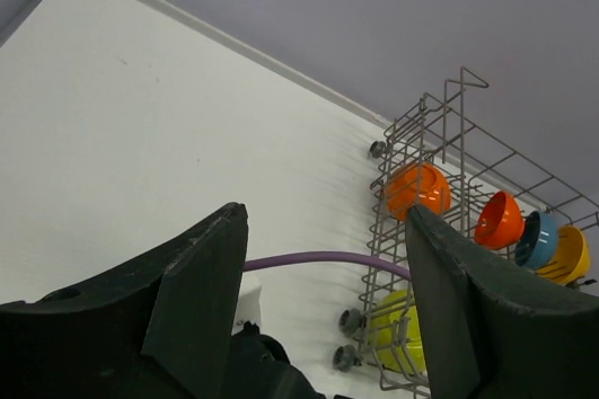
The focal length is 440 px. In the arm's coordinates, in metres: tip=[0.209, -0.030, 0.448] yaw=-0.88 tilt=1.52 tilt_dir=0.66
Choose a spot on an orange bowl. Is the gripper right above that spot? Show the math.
Orange bowl: pixel (501, 224)
Spot straight below the gripper: (115, 387)
Gap right in the image ≈ 0.347 m
Gap up in the image ≈ 0.174 m
Image right, in the arm's axes = (cos(yaw), sin(yaw)) = (cos(-0.88), sin(-0.88)) = (0.637, -0.771)
Image up, in the arm's axes = (-sin(yaw), cos(yaw)) = (0.771, 0.637)
Move = gap right · image right + gap up · image up = 0.347 · (0.637, -0.771) + 0.174 · (0.771, 0.637) = (0.355, -0.157) m
Goal = tip + move = (0.209, -0.030) + (0.355, -0.157) = (0.564, -0.187) m
Distance to move = √(0.355² + (-0.157)²) = 0.388 m
Lined up (within 0.02 m)? 0.388 ≥ 0.02, so no
